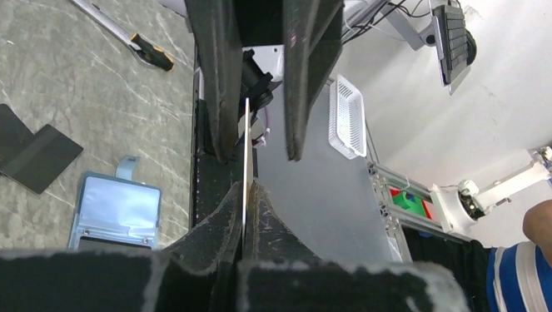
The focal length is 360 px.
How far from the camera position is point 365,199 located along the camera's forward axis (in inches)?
34.36

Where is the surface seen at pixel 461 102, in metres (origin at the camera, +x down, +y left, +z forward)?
(-0.235, -0.817, 1.594)

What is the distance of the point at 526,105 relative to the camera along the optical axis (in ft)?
5.54

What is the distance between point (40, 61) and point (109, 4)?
20.6 centimetres

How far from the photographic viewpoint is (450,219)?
1045mm

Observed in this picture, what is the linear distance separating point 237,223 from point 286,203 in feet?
1.92

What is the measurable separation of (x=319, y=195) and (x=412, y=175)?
1.56 meters

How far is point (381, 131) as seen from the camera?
169.7 centimetres

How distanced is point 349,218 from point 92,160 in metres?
0.53

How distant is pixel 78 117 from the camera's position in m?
0.48

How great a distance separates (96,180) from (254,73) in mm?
277

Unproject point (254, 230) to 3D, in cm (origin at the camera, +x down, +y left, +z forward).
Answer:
(1.9, 0.6, 9.3)

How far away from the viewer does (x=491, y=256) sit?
106.0 centimetres

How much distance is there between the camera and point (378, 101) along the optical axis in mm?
1504

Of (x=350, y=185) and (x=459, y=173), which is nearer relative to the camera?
(x=350, y=185)

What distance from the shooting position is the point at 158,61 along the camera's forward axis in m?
0.62

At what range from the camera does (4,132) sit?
0.41 metres

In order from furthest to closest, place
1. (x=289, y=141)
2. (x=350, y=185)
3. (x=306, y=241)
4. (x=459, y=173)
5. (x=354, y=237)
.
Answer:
(x=459, y=173) > (x=350, y=185) > (x=354, y=237) > (x=306, y=241) > (x=289, y=141)

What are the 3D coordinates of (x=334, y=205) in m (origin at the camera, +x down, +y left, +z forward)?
(0.106, -0.124, 0.773)

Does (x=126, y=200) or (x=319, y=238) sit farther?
(x=319, y=238)

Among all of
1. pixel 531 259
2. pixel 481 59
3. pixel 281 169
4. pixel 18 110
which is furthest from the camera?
pixel 481 59

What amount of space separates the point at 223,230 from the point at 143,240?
40.4 cm

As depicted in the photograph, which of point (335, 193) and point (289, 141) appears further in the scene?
point (335, 193)
